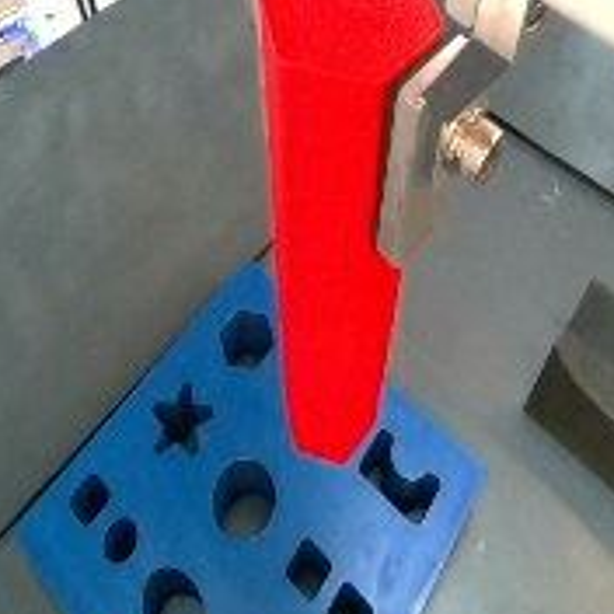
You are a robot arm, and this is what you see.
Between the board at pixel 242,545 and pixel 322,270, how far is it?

23.6 centimetres.

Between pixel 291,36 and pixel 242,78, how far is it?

40.3 centimetres.

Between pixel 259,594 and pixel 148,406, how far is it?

13.2 centimetres.

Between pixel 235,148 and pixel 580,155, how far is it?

36.1 centimetres.

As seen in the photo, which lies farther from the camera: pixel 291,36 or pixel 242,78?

Pixel 242,78.

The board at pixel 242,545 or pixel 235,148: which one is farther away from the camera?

Pixel 235,148.

